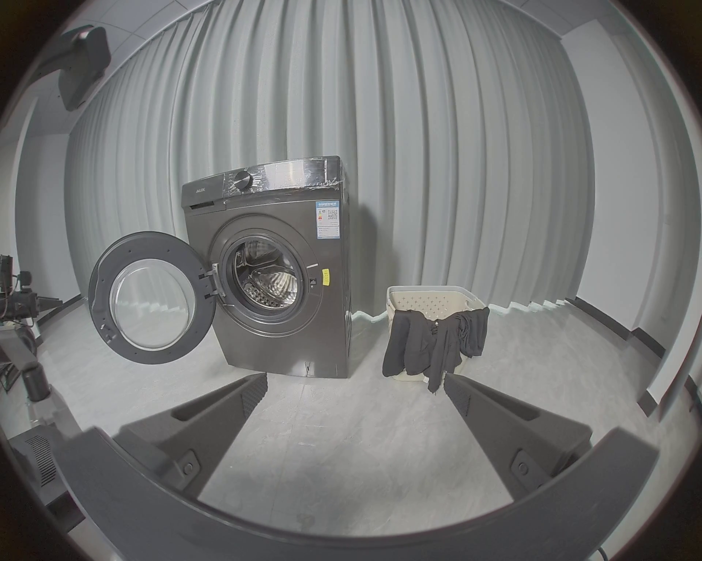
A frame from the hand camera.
Work out how far the spot at pixel [236, 127] is from the camera's viewpoint. Round it. Don't use digits.
Answer:
eighty-three centimetres
For the log: distance between the basket at [431, 300] and the spot at pixel [366, 182]? Round it. Don't use digits.
Answer:
seventy-two centimetres
How far does the camera sit from the basket at [431, 300]? Round it. Don't use digits.
Answer:
eighty-five centimetres
Which is the more faraway one, the spot at pixel [209, 300] or the spot at pixel [366, 182]?
Answer:
the spot at pixel [366, 182]
Please tell me the depth of the spot at pixel [286, 145] as seen from the camera. Round it. Don't use digits.
Answer:
ninety-three centimetres
Tell me the depth offset from the spot at pixel [407, 323] to the spot at pixel [277, 290]. Round it. Don't use digits.
Answer:
thirty-one centimetres
Depth reading at the spot at pixel [252, 267]? Round it. Don't use digits.
Answer:
ninety-one centimetres
